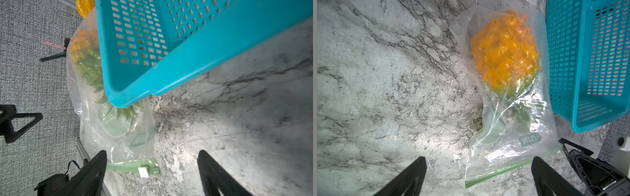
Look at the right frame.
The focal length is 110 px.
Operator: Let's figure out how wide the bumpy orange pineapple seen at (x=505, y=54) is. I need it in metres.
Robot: ~0.099 metres
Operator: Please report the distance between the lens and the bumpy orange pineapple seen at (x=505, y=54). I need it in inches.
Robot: ~6.4 inches
